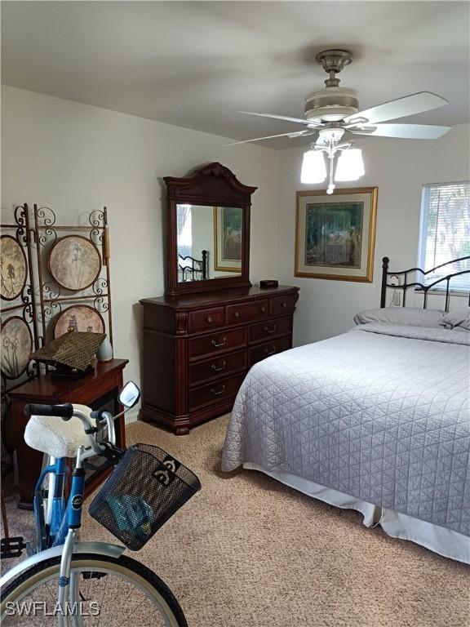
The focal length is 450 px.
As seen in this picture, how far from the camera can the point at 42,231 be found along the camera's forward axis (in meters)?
2.97

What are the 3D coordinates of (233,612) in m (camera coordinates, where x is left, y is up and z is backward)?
(0.00, -1.21, -1.84)

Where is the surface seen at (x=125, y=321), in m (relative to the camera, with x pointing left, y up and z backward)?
(0.86, -0.06, -3.57)

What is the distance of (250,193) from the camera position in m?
4.36

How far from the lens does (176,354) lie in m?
3.40

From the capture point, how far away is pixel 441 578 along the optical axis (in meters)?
2.01

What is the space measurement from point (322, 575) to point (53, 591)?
3.79ft

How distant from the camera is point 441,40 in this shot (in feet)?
6.77

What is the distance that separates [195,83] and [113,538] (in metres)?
2.52

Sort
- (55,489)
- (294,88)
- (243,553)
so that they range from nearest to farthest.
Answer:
(55,489)
(243,553)
(294,88)

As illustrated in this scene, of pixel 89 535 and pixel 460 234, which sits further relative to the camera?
pixel 460 234

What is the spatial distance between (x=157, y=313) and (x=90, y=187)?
3.37ft

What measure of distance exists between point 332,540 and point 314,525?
141mm

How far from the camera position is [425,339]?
332 centimetres

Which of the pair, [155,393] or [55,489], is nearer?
[55,489]

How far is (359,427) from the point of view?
90.7 inches

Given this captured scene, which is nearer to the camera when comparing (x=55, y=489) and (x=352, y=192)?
(x=55, y=489)

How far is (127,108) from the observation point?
3195mm

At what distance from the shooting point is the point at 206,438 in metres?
3.40

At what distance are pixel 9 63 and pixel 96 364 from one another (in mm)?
1713

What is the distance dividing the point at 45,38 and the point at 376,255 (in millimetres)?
3154

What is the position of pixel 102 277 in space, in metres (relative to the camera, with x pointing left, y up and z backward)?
(0.99, 0.26, -3.38)

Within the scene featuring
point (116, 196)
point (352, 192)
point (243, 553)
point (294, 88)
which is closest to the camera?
point (243, 553)
